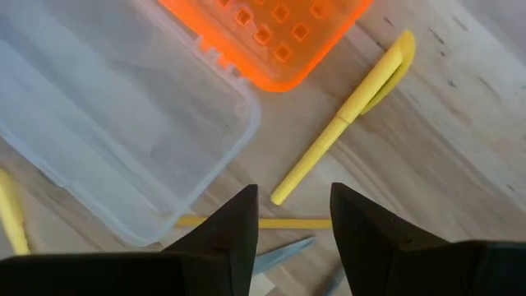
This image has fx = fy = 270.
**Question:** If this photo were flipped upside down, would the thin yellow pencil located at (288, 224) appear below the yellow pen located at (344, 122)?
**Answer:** no

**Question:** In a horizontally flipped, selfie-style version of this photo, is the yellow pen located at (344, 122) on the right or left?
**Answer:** left

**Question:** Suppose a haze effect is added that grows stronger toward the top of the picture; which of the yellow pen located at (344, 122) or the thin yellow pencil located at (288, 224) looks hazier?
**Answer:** the yellow pen

